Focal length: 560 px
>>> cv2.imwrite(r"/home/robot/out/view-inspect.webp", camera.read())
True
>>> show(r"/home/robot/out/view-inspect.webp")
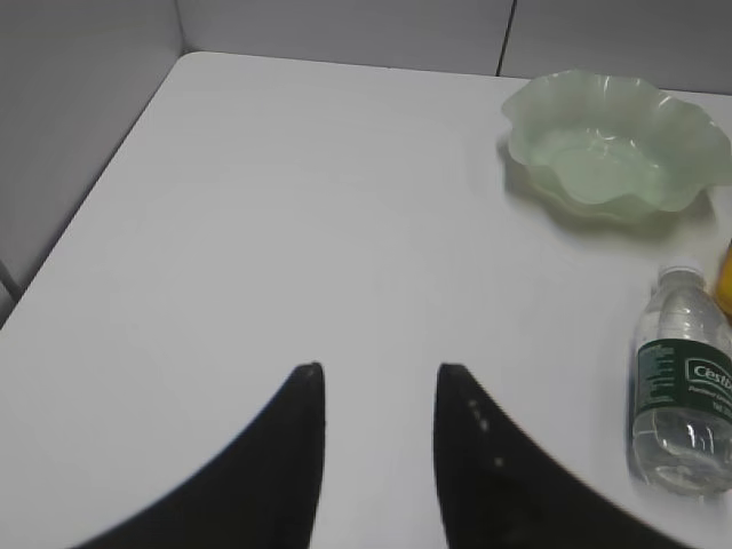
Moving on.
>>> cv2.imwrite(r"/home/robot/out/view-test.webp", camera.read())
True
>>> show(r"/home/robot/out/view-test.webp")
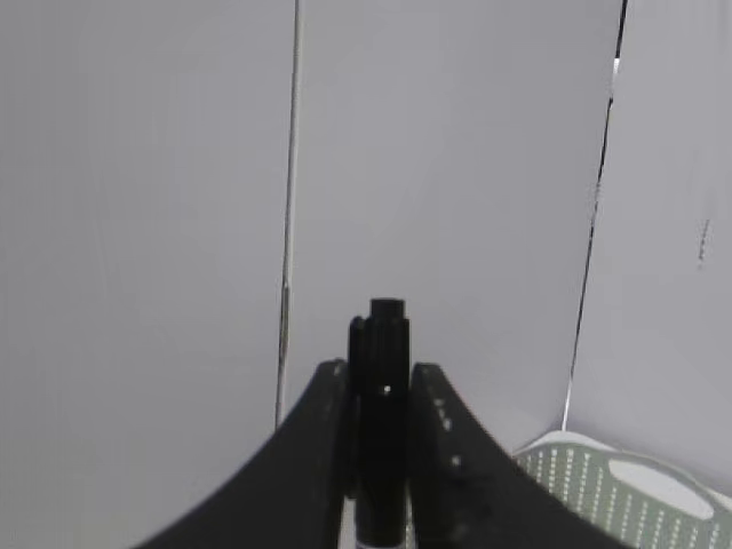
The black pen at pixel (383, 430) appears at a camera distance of 4.3 inches.
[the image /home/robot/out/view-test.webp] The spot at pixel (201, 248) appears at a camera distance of 10.9 inches.
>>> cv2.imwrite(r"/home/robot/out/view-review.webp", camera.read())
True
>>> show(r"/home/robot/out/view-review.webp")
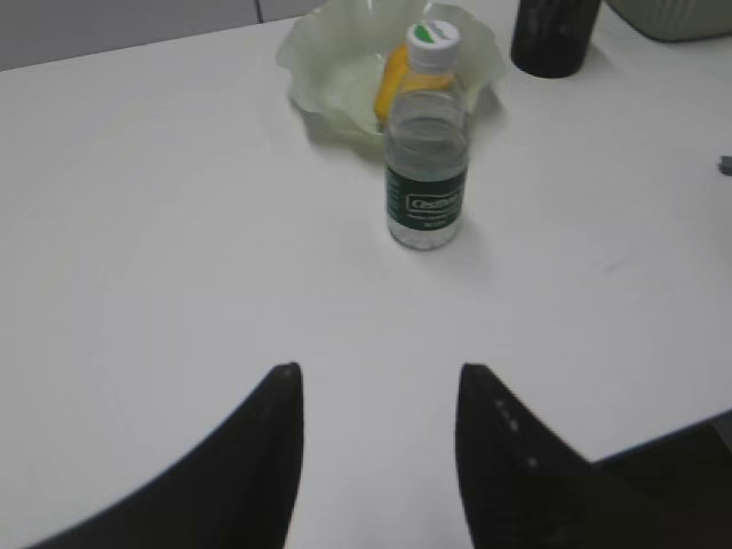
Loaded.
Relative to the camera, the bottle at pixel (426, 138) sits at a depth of 14.4 inches.
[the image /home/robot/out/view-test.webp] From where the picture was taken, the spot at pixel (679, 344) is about 23.9 inches away.
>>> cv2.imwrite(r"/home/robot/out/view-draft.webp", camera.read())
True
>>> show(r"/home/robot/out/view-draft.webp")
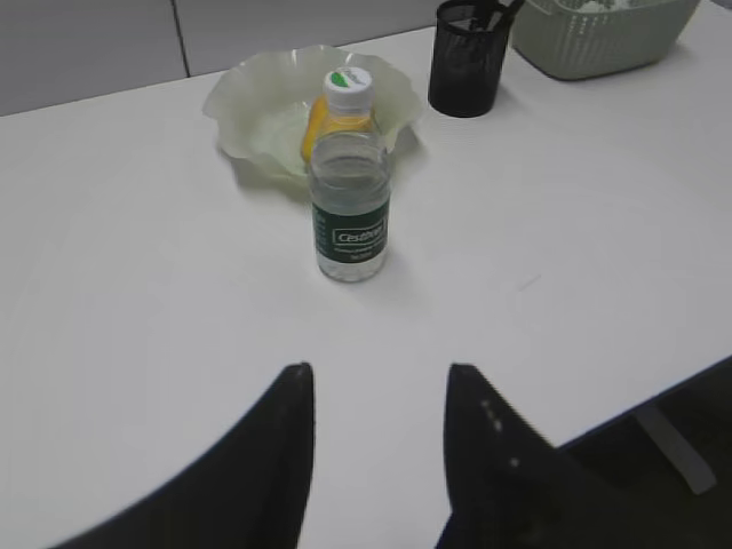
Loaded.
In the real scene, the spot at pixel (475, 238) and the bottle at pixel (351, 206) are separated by 5.8 inches, point to point.
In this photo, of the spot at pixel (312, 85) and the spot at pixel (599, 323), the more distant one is the spot at pixel (312, 85).
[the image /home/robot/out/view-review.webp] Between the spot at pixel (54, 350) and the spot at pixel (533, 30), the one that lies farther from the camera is the spot at pixel (533, 30).
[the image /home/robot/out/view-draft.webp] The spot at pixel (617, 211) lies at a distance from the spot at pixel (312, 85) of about 13.5 inches.
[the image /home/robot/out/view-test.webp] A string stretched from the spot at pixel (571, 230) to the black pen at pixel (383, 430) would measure 21.0 inches.
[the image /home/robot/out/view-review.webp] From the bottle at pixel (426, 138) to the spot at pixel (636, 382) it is 8.4 inches.
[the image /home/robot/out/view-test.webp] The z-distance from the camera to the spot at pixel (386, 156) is 14.6 inches.
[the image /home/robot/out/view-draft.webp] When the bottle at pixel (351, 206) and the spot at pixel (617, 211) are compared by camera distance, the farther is the spot at pixel (617, 211).
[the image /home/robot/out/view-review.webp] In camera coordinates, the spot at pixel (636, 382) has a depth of 14.8 inches.
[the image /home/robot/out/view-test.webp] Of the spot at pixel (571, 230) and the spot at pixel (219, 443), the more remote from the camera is the spot at pixel (571, 230).
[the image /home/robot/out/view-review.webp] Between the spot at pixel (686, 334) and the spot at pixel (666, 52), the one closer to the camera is the spot at pixel (686, 334).
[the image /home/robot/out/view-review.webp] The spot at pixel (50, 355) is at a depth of 15.5 inches.
